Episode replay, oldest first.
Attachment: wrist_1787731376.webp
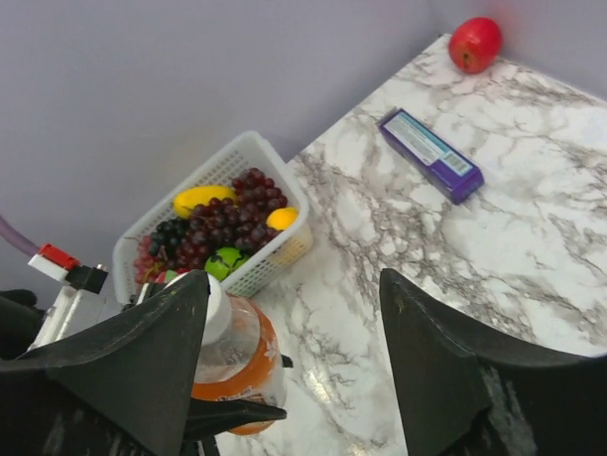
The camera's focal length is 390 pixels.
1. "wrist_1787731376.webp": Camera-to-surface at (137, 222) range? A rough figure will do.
From the lens, the surface at (137, 222) is about 711 mm away.
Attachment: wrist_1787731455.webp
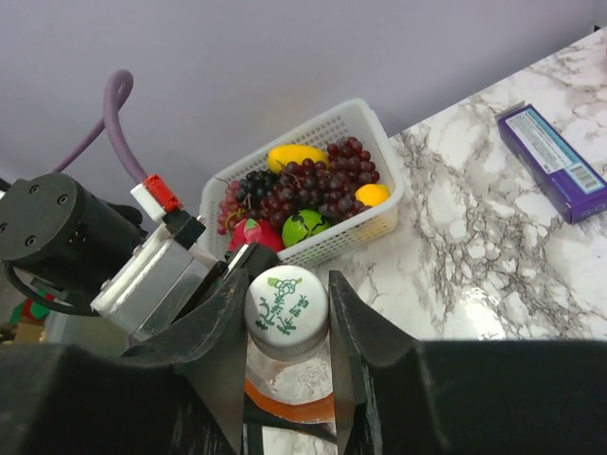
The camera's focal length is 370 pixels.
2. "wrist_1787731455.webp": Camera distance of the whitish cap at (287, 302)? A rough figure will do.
By my estimate, the whitish cap at (287, 302) is 124 mm from the camera.
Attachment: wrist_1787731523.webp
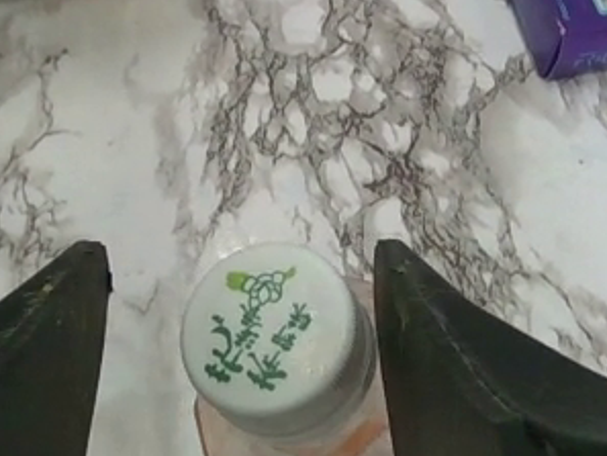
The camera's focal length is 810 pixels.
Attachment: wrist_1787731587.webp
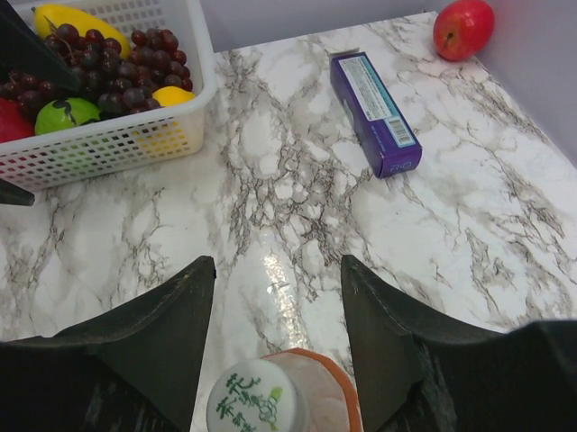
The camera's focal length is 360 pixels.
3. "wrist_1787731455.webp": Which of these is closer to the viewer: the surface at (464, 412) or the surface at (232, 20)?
From the camera's viewpoint, the closer of the surface at (464, 412) and the surface at (232, 20) is the surface at (464, 412).
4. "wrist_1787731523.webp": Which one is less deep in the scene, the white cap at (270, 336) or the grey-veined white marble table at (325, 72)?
The white cap at (270, 336) and the grey-veined white marble table at (325, 72) differ in depth, and the closer of them is the white cap.
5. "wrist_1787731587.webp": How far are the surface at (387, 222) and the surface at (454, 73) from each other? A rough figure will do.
A straight line from the surface at (387, 222) to the surface at (454, 73) would be 287 mm long.
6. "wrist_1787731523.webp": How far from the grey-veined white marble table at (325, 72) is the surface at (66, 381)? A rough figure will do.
The distance separating the surface at (66, 381) and the grey-veined white marble table at (325, 72) is roughly 328 mm.
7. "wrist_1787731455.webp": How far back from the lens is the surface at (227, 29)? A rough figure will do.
The surface at (227, 29) lies at roughly 557 mm from the camera.
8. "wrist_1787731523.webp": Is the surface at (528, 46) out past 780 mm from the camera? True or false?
False.
